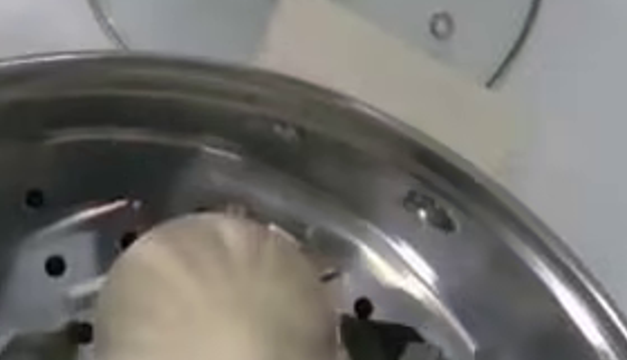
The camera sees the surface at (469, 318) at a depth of 10.0in.
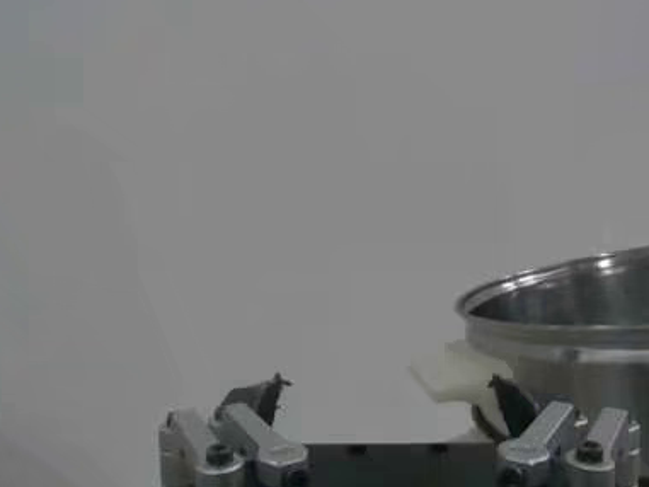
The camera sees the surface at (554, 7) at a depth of 24.1in.
